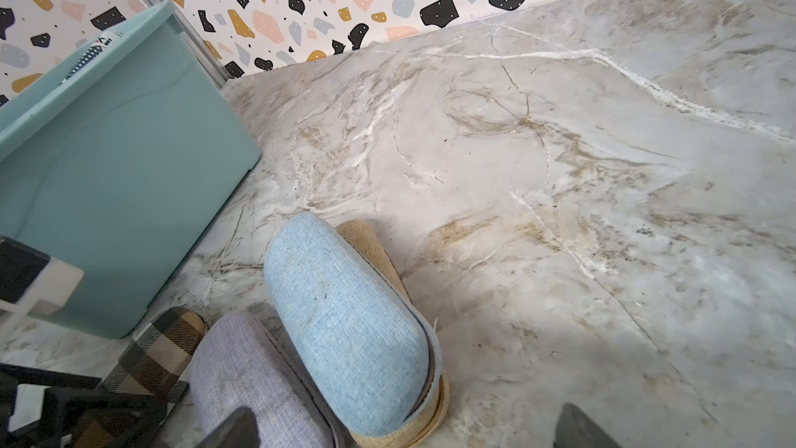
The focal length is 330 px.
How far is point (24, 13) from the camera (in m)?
0.503
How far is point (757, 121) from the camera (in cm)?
21.7
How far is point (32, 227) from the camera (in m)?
0.268
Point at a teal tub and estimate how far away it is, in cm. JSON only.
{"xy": [100, 169], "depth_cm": 29.9}
